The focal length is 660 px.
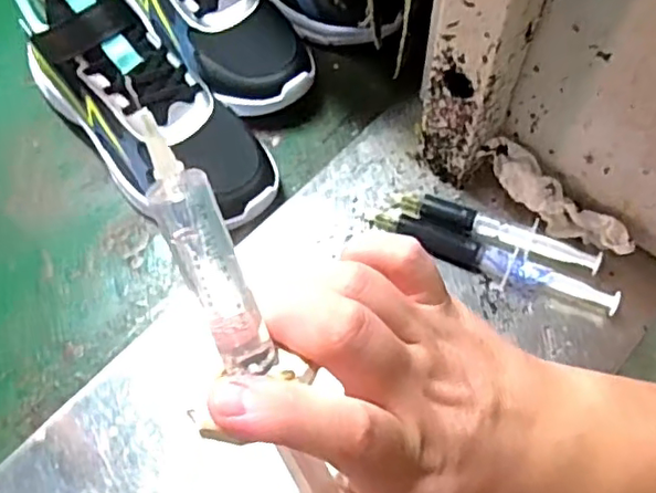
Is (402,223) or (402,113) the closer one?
(402,223)

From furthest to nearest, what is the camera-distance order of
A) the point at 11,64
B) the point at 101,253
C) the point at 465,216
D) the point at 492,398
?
the point at 11,64
the point at 101,253
the point at 465,216
the point at 492,398

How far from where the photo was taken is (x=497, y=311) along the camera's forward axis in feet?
1.426

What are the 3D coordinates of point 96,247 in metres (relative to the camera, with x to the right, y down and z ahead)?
(-0.174, 0.000, 0.501)

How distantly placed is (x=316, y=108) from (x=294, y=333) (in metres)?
0.375

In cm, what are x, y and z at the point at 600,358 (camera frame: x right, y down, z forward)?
(17.1, 7.1, 41.8)

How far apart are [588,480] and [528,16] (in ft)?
0.774

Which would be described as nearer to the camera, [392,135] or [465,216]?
[465,216]

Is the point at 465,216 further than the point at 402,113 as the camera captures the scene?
No

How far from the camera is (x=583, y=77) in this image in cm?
38.2

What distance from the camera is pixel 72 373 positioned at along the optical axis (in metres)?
0.457

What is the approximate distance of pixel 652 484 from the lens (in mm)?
244

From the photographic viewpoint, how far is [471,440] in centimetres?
22.8

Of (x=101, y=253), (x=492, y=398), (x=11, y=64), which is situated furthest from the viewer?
(x=11, y=64)

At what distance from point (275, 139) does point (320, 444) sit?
384 millimetres

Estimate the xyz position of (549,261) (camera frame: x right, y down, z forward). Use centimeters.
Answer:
(14.6, 1.0, 44.0)

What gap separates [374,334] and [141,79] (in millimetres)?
326

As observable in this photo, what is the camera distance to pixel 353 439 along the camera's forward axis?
0.189m

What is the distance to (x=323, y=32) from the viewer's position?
0.561 m

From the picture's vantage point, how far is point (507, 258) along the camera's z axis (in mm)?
435

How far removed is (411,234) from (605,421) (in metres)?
0.222

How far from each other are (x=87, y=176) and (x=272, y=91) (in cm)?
16.3

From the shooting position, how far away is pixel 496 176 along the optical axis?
0.463 meters
